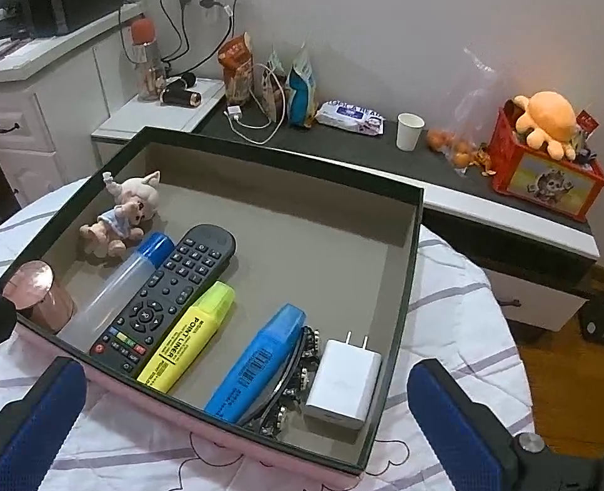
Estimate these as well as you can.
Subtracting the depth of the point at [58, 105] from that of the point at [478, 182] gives 17.0 centimetres.
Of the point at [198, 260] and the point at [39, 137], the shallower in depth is the point at [198, 260].
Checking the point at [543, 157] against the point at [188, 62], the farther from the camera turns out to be the point at [188, 62].
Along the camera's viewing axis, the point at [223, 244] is 30.3 centimetres out.
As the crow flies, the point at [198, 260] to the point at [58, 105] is 81.2 centimetres.
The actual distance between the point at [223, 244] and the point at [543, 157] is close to 88.5 centimetres.
